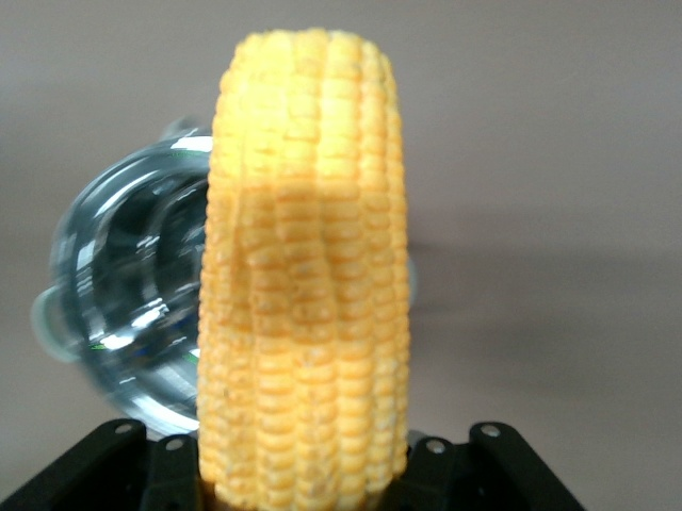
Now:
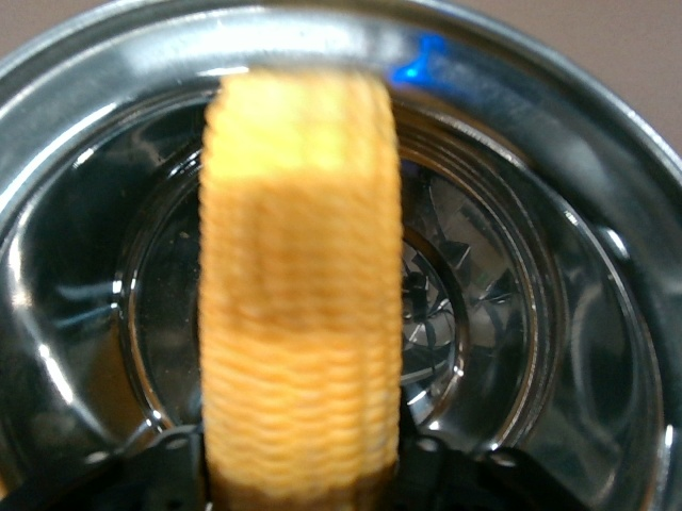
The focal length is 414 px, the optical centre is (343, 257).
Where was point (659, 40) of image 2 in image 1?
[415, 136]
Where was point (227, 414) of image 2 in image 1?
moved
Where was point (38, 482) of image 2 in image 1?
on the gripper
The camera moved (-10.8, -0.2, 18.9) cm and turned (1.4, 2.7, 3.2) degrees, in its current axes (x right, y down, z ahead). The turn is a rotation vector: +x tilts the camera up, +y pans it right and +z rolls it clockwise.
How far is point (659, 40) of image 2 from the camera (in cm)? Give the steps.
Match in image 1: (415, 136)
Lens distortion: small
Without the rotation = (415, 136) rotated by (-1.4, -2.7, -3.2) degrees = (388, 144)
Parallax in x = 388 − 659 = -271 px
Pixels from centre = 388 − 343 = 45 px
Depth = (focal length × move right − pixels from centre × move ahead) ÷ parallax = (414 × (-10.8) − 45 × 18.9) ÷ (-271) = (-4471.2 − 850.5) ÷ (-271) = -5321.7 ÷ (-271) = 19.6 cm
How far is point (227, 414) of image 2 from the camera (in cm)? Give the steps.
Match in image 1: it moved, so can't triangulate
Depth ≈ 10.8 cm
